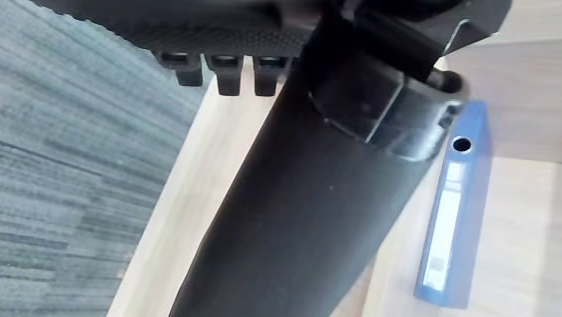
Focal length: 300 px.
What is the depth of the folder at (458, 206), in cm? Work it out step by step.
True span ≈ 30.5 cm
Edges: (439, 305), (480, 101)
Span in pixels = √((480 − 439)² + (305 − 101)²) = 208 px
Distance = focal length × true span ÷ span in pixels = 300 × 30.5 ÷ 208 = 44.0 cm
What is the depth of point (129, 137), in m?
0.57
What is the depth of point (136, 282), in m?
0.57
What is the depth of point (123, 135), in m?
0.56
